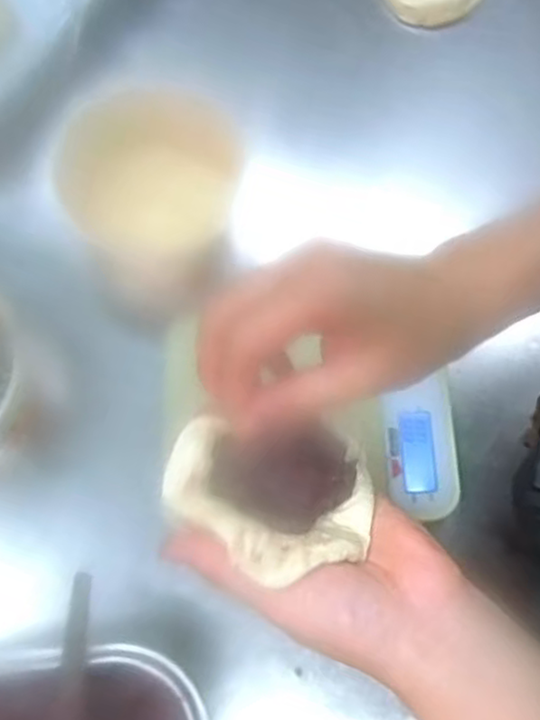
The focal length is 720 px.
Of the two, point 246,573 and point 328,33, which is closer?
point 246,573

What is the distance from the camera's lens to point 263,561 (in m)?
0.300

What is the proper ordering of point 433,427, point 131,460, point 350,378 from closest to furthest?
point 350,378 → point 433,427 → point 131,460

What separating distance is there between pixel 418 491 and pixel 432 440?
3.6cm

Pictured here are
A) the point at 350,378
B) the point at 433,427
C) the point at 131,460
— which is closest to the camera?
the point at 350,378

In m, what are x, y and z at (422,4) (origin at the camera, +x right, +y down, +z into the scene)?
(0.128, -0.298, 0.580)

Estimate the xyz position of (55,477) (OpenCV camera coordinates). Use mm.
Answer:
(-156, 85, 543)

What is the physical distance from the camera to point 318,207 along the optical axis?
2.017 feet

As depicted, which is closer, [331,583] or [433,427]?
[331,583]

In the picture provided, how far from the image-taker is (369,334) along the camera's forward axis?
28.4 cm

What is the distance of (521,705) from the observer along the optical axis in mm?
297

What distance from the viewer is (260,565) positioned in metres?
0.303

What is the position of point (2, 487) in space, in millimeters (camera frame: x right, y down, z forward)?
(-188, 89, 526)

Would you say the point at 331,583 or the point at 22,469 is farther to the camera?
the point at 22,469

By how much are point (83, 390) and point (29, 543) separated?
0.113 metres

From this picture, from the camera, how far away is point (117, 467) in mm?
558

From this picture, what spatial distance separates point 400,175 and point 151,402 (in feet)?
0.927

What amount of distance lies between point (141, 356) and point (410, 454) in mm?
224

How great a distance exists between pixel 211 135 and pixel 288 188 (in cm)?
10.4

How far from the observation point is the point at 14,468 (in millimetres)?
532

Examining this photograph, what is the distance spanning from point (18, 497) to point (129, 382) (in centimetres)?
11.3

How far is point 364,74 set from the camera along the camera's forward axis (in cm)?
57.8

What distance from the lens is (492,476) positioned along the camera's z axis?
0.494 m
